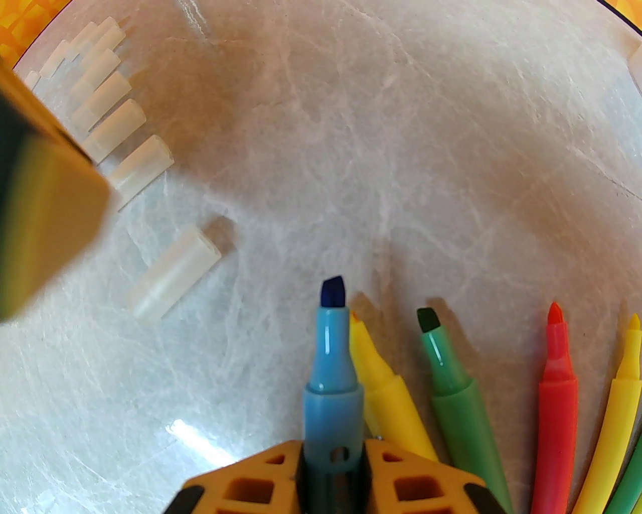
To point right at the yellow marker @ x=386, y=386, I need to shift 16 millimetres to the right and 15 millimetres up.
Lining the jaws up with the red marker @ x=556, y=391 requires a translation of 74 millimetres to the right and 12 millimetres up.
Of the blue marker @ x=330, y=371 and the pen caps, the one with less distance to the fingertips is the blue marker.
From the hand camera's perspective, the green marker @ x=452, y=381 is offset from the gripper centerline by 16 millimetres up.
